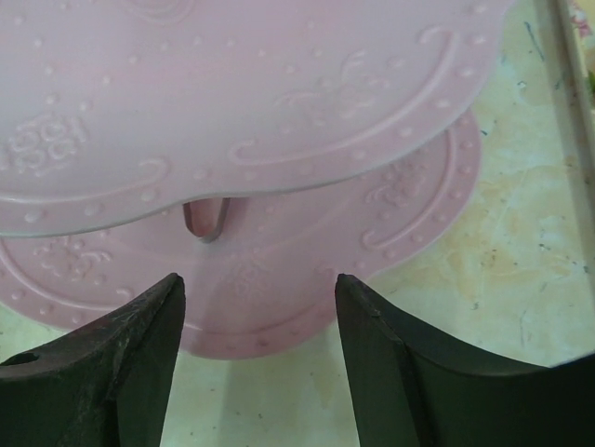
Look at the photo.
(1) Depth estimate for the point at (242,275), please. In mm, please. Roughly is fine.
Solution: 178 mm
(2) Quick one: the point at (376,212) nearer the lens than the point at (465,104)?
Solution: nope
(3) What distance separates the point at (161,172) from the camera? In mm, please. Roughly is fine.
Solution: 76 mm
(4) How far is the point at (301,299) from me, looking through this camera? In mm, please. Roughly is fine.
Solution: 177 mm
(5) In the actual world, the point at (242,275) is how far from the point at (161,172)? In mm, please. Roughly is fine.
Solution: 107 mm
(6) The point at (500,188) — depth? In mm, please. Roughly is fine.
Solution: 195 mm
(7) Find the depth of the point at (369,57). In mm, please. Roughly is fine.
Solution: 88 mm
